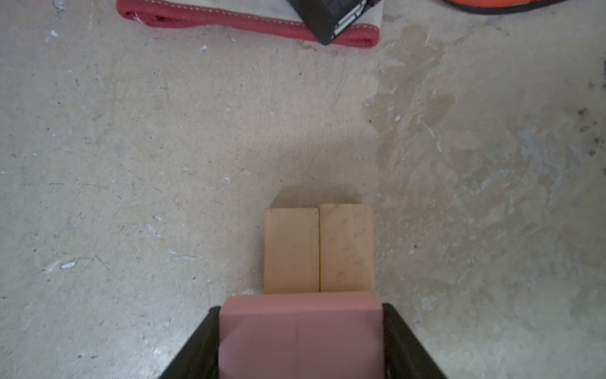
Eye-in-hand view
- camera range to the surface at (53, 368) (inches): 4
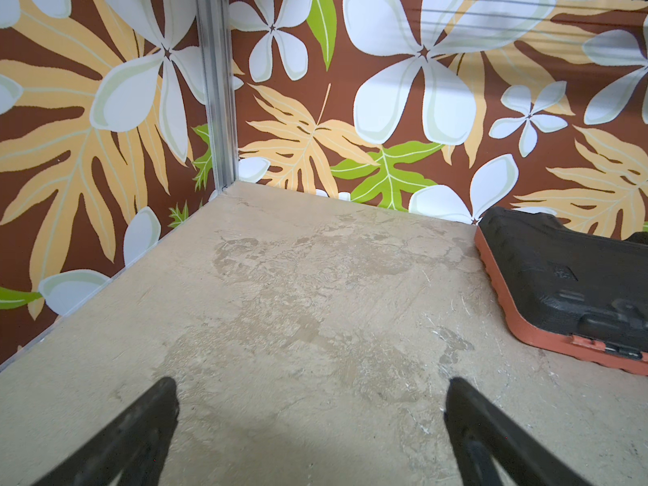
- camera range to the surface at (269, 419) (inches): 8
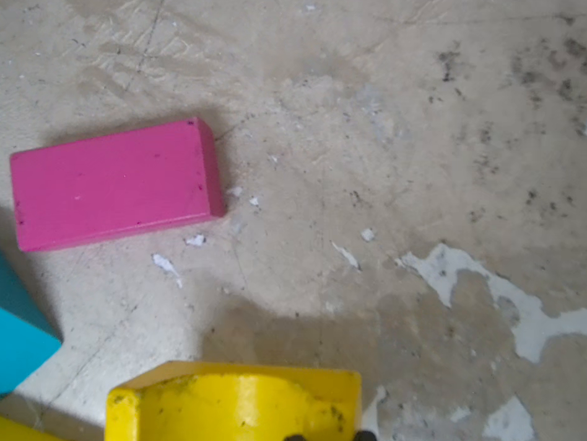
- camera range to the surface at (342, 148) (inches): 5
